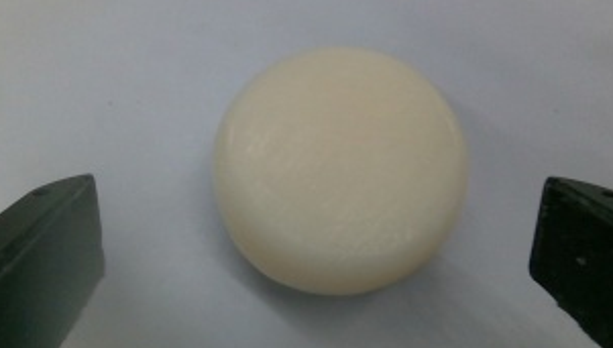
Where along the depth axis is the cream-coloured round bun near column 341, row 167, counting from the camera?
approximately 10.6cm

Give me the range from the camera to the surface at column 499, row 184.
approximately 14.4cm

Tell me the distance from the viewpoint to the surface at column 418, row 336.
approximately 12.9cm

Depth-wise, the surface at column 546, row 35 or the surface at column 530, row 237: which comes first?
the surface at column 530, row 237

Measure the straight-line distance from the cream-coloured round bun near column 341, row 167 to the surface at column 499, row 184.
approximately 6.5cm

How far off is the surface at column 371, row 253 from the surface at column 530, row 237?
approximately 6.3cm

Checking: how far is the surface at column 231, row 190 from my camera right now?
approximately 10.8cm

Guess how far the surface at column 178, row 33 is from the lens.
approximately 16.5cm

